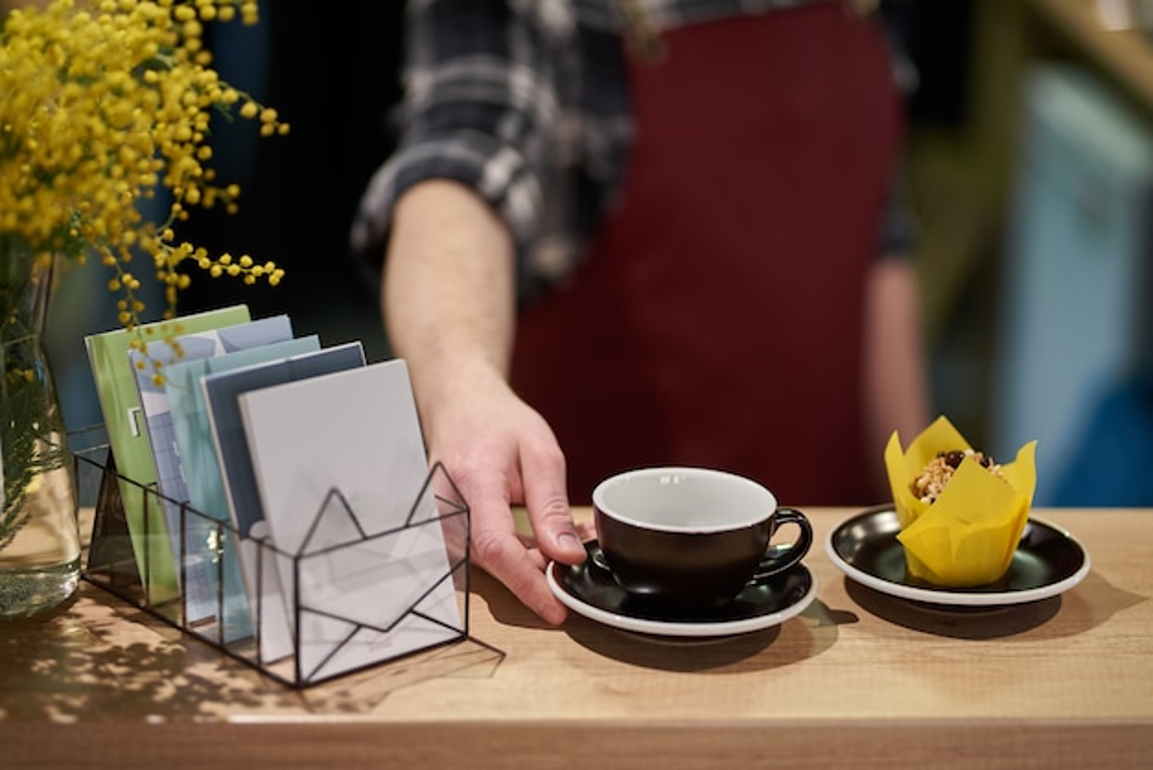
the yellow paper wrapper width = 0.09m
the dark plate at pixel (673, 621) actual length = 0.14m
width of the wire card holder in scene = 0.11m
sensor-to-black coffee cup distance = 1.21m
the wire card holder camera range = 1.20m
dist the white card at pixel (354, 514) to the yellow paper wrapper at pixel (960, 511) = 0.36m
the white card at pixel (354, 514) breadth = 0.09m
